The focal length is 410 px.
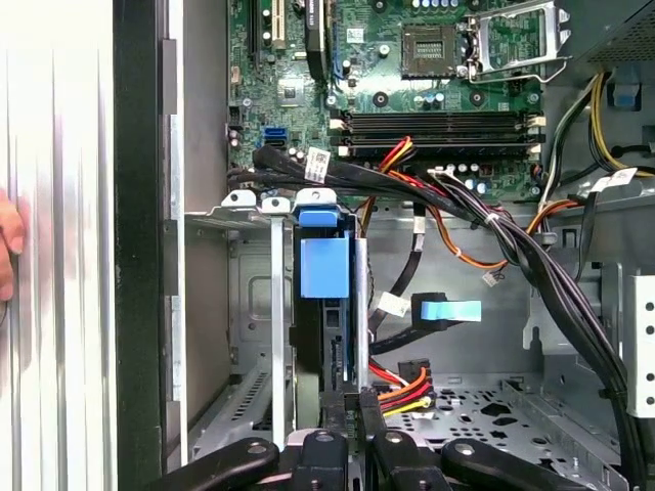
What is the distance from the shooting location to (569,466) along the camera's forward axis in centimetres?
20.8

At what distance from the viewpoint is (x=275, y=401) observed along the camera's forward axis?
182mm

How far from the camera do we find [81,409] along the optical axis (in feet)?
1.123

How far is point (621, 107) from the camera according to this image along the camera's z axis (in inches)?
12.57

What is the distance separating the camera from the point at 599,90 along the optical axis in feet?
0.964

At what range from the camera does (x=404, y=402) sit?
0.558 feet

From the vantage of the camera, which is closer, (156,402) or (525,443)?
(156,402)

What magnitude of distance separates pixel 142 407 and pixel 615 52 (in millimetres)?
348

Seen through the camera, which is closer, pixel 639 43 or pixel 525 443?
pixel 525 443

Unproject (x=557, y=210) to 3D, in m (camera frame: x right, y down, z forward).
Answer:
(0.164, -0.028, 0.286)

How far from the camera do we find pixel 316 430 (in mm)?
118

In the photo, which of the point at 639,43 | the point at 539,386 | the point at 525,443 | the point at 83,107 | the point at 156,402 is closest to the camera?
the point at 156,402

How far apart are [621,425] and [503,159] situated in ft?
0.637

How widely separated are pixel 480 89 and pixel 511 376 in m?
0.231

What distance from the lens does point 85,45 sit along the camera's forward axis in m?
0.341

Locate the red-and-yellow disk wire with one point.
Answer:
[407, 389]

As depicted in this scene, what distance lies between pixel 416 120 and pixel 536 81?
0.098m

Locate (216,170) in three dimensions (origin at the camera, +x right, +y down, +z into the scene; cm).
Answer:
(-7.8, -5.7, 29.2)
